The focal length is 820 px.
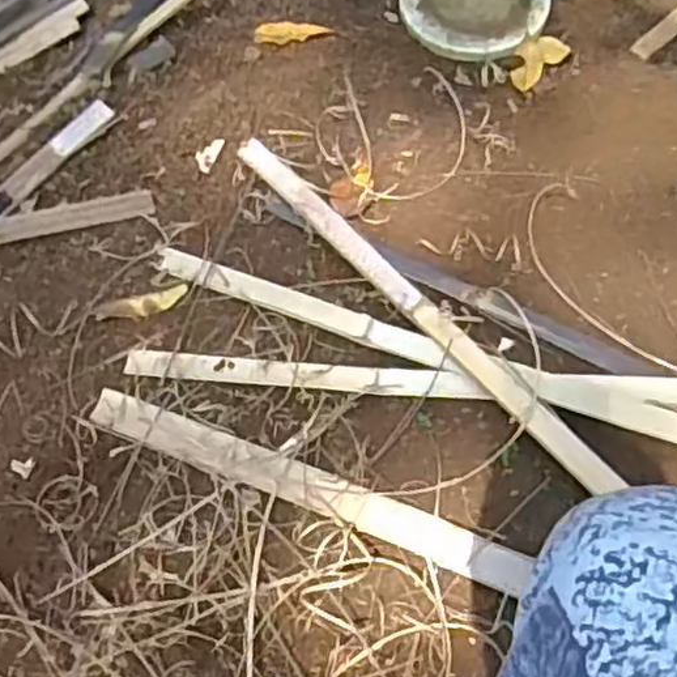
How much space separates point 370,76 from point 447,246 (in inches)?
11.31

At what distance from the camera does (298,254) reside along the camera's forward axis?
934 mm

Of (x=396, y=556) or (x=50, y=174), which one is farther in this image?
(x=50, y=174)

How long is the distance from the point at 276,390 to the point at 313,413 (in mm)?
48

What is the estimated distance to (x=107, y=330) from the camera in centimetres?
87.9

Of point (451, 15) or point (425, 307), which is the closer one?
point (425, 307)

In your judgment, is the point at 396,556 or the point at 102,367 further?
the point at 102,367

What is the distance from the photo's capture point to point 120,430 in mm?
836

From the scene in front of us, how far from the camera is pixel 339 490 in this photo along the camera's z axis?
0.787 meters

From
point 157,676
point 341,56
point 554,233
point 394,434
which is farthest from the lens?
point 341,56

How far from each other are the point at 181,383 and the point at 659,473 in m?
0.486

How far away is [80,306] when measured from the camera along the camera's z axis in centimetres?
88.7

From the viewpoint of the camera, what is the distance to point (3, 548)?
0.799m

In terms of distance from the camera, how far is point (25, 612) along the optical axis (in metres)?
0.770

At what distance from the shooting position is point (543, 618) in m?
0.353

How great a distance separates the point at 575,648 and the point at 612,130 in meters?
0.791

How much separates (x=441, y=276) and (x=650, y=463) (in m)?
0.288

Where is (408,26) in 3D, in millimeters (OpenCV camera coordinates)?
(94, -418, 1109)

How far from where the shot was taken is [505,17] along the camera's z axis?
1.086 meters

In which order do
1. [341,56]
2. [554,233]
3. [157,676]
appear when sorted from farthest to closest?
[341,56] > [554,233] > [157,676]

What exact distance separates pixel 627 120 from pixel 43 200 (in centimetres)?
69.4

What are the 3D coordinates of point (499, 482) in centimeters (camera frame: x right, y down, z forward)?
(16.0, 14.3, 80.7)

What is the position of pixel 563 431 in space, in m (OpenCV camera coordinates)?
(0.214, 0.089, 0.774)
